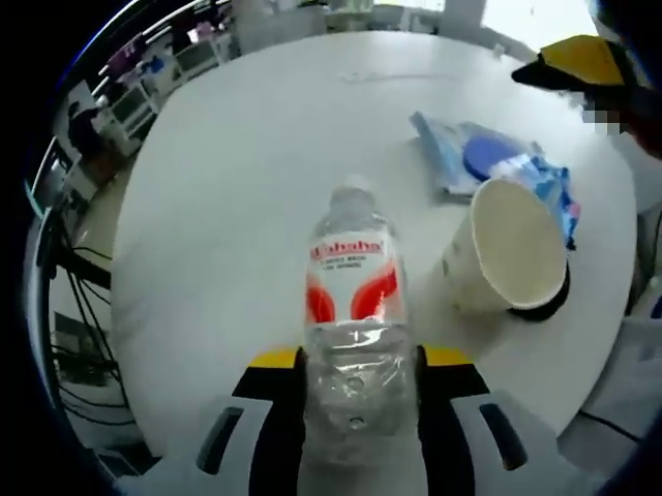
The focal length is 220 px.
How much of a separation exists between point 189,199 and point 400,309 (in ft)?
0.82

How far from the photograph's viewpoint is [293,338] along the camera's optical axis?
0.14 metres

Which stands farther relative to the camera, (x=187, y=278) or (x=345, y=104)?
(x=345, y=104)

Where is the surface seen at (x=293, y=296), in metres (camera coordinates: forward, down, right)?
(0.157, 0.031, -0.044)

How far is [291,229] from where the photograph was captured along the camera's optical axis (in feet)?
0.58

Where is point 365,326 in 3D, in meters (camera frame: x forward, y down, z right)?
(0.090, 0.030, 0.005)

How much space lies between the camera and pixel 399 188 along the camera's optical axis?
0.19 meters

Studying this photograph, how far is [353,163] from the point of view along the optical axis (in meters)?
0.21

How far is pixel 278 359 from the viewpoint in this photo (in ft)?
0.30

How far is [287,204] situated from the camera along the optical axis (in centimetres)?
18.9

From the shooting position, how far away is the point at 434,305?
153 millimetres

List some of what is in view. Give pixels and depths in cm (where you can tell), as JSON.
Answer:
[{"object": "round white counter", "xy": [259, 165], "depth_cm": 21.0}, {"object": "red-and-white label", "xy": [357, 309], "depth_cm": 9.2}, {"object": "cream paper cup", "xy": [508, 248]}]

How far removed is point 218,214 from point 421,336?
8.33 inches

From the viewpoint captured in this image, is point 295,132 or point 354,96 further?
point 354,96

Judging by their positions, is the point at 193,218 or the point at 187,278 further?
the point at 193,218

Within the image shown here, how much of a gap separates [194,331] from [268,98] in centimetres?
34.9

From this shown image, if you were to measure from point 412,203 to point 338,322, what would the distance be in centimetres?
13.5

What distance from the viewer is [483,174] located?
188 mm
